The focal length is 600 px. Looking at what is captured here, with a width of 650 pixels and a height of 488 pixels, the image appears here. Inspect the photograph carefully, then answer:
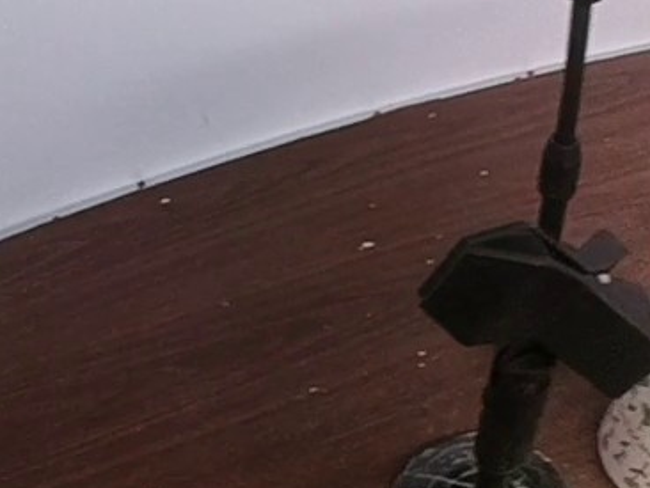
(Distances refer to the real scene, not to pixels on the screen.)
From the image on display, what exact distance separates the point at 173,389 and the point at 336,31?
15.10 inches

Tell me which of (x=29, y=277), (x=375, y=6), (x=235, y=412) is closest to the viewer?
(x=235, y=412)

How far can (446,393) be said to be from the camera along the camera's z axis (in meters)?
0.393

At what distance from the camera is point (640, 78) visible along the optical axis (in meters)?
0.632

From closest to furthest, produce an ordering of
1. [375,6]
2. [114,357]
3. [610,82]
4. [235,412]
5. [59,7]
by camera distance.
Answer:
1. [235,412]
2. [114,357]
3. [59,7]
4. [375,6]
5. [610,82]

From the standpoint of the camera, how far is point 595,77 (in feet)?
2.108

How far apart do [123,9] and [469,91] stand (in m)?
0.380

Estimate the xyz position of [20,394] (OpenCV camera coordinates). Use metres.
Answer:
(-0.250, 0.122, 0.436)

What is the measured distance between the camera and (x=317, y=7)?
564mm

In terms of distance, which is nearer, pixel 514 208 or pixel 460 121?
pixel 514 208

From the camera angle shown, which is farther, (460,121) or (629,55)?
(629,55)

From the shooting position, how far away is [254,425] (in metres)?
0.396

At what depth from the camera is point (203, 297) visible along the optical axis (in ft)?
1.594

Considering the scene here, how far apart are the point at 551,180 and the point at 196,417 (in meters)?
0.287

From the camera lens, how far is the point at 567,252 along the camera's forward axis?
15.7 cm

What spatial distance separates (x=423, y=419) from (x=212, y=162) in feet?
1.182

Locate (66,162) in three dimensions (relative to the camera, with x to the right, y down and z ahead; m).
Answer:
(-0.271, -0.085, 0.584)

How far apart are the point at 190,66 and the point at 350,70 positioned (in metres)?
0.170

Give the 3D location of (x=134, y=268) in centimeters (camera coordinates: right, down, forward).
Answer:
(-17.2, 2.2, 52.0)

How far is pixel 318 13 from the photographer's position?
22.33 inches

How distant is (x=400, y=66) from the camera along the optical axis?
24.96 inches

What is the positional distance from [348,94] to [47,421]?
0.444 m

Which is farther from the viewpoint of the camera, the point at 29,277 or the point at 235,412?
the point at 29,277
